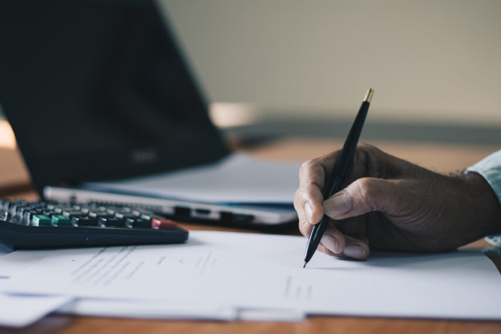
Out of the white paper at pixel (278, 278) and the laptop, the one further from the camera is the laptop.
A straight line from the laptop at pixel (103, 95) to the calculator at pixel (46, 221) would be 28.8 centimetres long.
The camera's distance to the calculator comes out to 52.3 centimetres.
